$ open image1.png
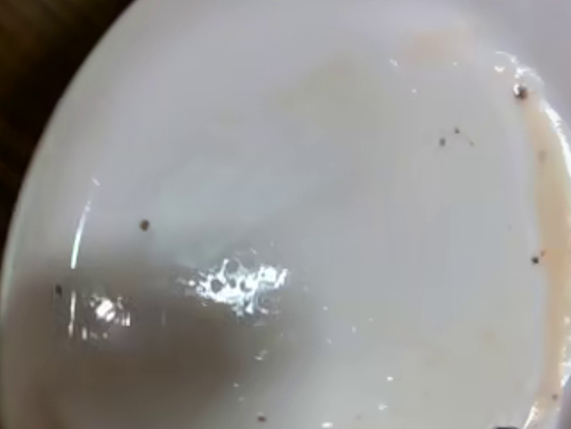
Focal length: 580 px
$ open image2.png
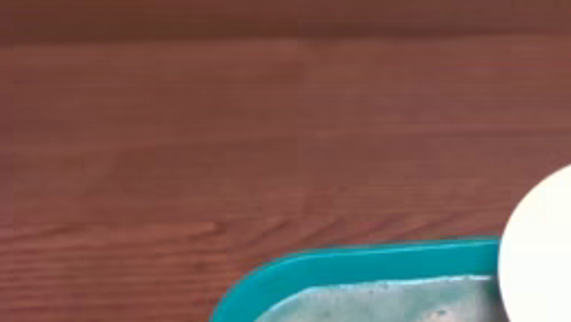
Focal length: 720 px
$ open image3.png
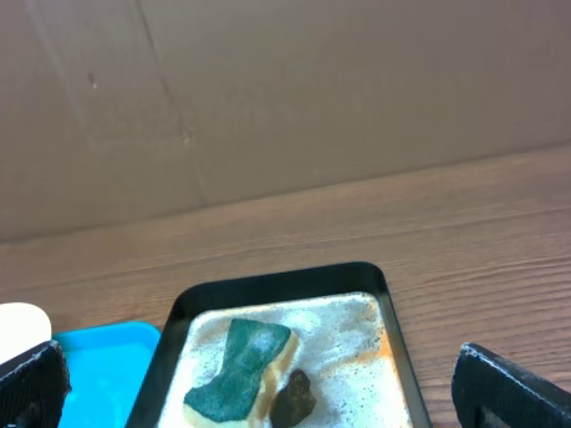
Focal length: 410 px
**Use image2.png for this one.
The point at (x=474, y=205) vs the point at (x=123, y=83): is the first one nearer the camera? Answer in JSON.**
{"value": true}

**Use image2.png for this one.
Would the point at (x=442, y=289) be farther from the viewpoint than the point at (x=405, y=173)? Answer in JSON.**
{"value": false}

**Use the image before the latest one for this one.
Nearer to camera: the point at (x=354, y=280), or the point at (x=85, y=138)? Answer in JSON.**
{"value": "point at (x=354, y=280)"}

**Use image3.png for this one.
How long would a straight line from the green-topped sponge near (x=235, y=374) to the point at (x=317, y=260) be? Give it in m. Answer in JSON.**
{"value_m": 0.196}

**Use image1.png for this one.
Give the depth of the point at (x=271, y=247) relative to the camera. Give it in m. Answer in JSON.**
{"value_m": 0.135}

